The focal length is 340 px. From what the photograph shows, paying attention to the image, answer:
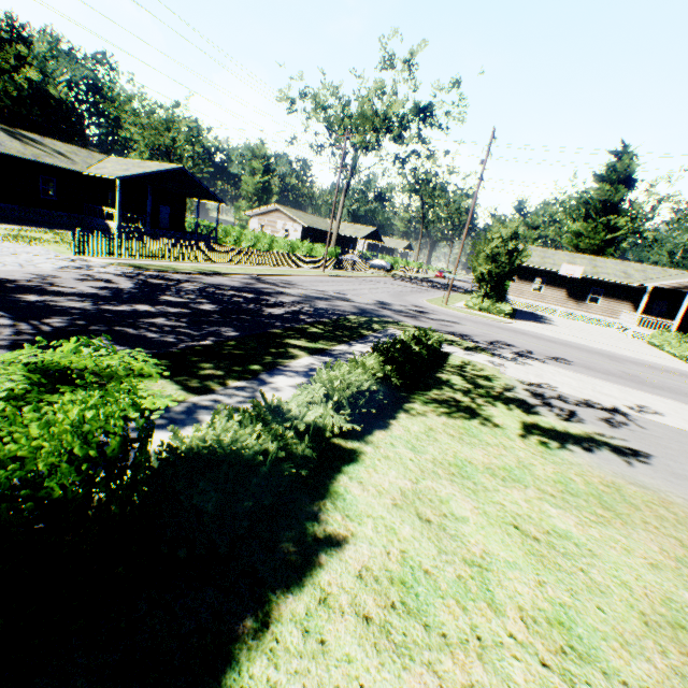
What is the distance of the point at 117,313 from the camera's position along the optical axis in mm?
9539

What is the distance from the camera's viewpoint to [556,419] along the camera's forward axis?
8.24 m

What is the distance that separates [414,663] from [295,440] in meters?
2.32

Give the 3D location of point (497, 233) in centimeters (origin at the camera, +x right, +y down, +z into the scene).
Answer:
(1062, -764, 2384)

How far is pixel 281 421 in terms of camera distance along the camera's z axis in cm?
442

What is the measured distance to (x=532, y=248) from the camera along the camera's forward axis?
38719mm

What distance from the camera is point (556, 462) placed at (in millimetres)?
6234

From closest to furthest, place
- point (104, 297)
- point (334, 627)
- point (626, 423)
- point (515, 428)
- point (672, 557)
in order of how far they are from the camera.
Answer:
point (334, 627)
point (672, 557)
point (515, 428)
point (626, 423)
point (104, 297)

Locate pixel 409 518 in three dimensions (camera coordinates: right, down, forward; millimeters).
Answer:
(795, 2134, 4203)

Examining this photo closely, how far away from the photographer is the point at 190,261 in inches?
886

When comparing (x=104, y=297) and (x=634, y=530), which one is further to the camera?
(x=104, y=297)

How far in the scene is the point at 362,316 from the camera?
15.4m

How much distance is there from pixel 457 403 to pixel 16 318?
10257 millimetres

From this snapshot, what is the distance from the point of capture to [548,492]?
5.29 metres

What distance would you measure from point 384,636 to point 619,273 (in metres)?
40.9

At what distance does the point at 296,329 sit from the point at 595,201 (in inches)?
1840

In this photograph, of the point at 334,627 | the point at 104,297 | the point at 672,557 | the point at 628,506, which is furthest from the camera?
the point at 104,297

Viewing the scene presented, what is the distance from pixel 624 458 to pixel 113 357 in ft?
29.1

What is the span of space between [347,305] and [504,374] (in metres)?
8.84

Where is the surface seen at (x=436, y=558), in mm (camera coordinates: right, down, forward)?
(1005, 2317, 3717)

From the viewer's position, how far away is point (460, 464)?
5562mm

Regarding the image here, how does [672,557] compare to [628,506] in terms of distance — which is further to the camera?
[628,506]

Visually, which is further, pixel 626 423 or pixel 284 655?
pixel 626 423
